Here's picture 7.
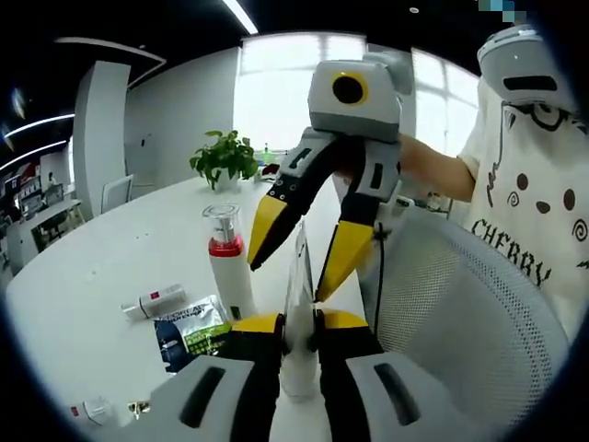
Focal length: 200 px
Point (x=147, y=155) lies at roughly 2.38 m from the camera.
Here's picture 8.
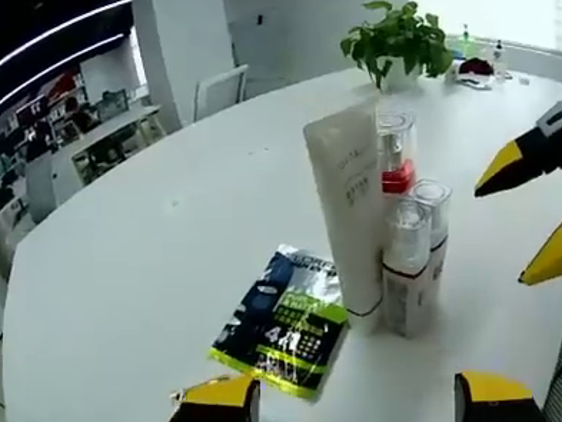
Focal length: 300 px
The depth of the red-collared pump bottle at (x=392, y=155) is 0.20 m.
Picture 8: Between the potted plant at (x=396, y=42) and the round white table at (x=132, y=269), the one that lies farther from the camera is the potted plant.
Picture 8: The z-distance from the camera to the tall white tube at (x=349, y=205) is 0.17 m.
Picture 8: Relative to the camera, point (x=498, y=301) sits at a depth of 0.22 m.
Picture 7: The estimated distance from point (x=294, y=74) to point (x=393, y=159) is 2.67 m.
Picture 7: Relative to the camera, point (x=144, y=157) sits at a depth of 2.39 m.
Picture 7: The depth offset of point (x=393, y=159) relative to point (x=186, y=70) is -1.83 m.
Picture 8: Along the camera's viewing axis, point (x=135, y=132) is 2.97 m out.
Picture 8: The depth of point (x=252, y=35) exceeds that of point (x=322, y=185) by 2.97 m.
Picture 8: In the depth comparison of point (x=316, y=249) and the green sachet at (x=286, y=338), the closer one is the green sachet at (x=286, y=338).
